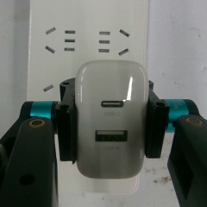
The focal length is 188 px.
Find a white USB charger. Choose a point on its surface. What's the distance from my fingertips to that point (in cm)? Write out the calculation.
Where the fingertips would meet: at (104, 114), depth ≈ 11.2 cm
White USB charger: at (112, 116), depth ≈ 7.5 cm
Forward = object depth − fingertip depth = 7.5 − 11.2 = -3.7 cm
Right of the fingertips ≈ 0.0 cm
Down from the fingertips ≈ -0.1 cm
Straight-line distance = √(forward² + right² + down²) = √((-3.7)² + 0.0² + (-0.1)²) = 3.7 cm
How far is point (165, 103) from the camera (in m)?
0.072
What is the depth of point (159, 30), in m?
0.163
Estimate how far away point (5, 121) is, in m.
0.170
